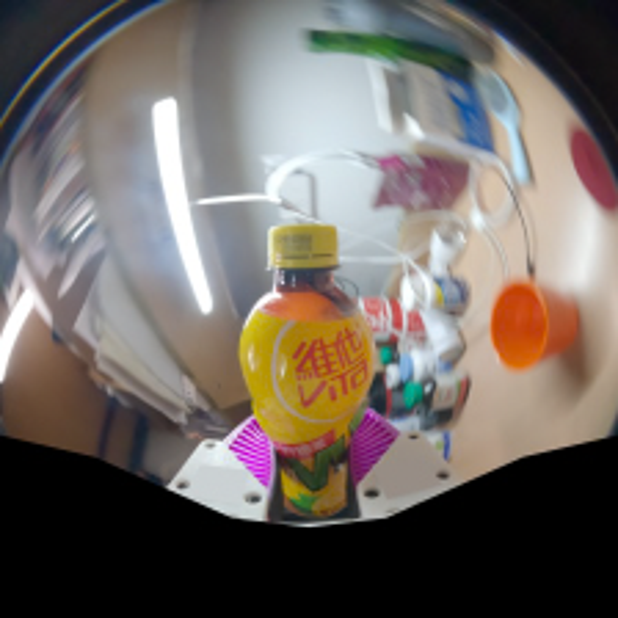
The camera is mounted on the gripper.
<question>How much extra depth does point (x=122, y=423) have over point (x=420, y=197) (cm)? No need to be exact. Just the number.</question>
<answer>32</answer>
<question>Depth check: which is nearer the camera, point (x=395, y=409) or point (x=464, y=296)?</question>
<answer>point (x=464, y=296)</answer>
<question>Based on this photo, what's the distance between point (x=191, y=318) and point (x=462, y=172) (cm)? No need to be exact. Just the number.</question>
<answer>50</answer>
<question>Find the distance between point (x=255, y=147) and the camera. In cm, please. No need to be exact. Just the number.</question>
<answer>42</answer>
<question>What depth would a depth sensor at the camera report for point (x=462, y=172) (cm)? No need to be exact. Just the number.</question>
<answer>27</answer>
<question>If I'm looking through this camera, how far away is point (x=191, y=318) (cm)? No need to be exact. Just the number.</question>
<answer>36</answer>
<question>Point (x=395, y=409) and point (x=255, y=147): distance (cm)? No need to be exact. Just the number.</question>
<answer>63</answer>
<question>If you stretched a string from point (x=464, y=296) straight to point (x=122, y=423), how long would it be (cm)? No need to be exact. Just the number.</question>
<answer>115</answer>
